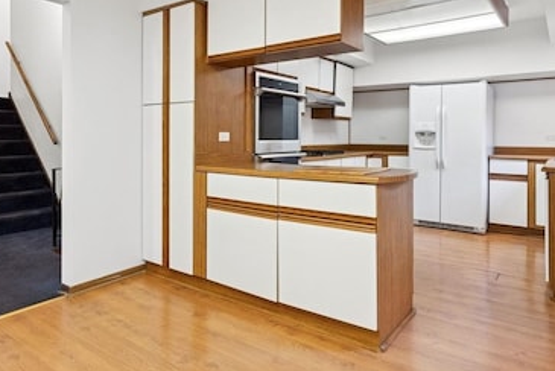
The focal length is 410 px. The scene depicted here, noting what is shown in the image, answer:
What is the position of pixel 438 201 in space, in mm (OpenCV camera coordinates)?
(2016, 163, 5400)

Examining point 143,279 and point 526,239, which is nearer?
point 143,279

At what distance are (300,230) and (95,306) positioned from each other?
1.51 meters

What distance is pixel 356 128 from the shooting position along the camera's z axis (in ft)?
21.9

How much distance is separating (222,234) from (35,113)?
4.22 meters

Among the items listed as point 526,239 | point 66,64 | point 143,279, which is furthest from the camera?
point 526,239

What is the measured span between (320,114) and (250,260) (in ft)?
11.1

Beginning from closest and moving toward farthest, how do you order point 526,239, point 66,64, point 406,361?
point 406,361, point 66,64, point 526,239

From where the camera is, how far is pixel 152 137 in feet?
11.0

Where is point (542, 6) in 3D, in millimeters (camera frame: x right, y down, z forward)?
(2718, -1873, 4257)

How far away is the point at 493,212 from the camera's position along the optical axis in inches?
208

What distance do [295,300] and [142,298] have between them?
113 cm

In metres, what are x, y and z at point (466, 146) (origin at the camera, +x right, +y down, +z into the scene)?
(2.28, -0.51, 5.16)

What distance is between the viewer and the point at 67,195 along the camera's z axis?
292 cm

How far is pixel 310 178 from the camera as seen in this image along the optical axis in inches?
99.4

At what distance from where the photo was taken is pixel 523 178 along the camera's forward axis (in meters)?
5.09

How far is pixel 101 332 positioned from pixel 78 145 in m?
1.34

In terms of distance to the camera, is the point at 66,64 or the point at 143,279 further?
the point at 143,279

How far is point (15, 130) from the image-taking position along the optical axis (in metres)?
5.57

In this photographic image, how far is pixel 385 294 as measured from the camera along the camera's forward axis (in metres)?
2.43

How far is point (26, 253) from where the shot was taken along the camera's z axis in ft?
12.8

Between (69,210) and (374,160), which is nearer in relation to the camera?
(69,210)

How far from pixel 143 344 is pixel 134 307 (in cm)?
53
